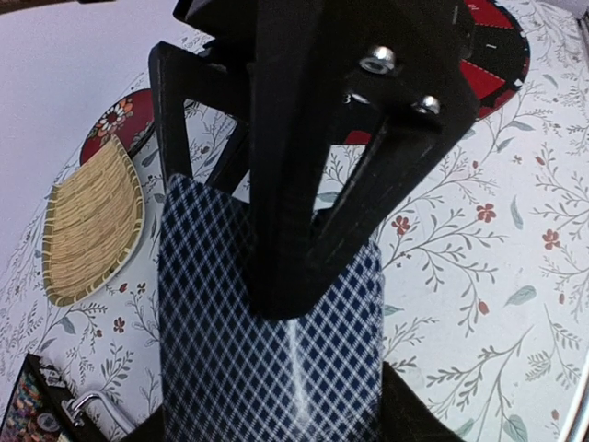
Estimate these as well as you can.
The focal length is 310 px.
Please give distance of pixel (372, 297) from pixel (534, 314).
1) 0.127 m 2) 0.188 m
2
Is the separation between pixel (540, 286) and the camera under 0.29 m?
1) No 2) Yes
2
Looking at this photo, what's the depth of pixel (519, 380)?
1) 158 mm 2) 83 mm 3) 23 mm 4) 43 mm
1
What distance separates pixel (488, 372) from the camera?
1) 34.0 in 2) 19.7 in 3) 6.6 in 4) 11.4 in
3
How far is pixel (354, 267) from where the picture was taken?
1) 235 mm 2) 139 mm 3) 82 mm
3
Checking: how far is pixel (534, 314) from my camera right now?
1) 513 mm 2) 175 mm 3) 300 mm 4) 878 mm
2
